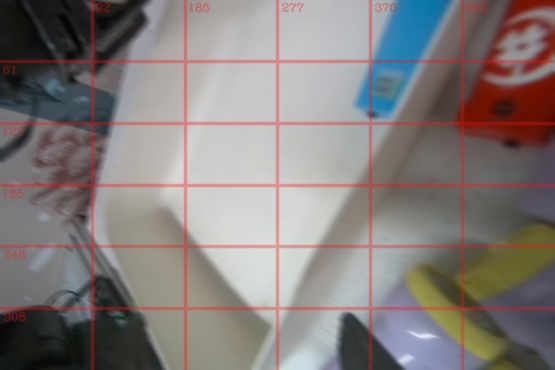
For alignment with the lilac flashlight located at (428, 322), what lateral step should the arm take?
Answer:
Right by 8.9 cm
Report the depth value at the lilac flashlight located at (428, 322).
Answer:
12.6 cm
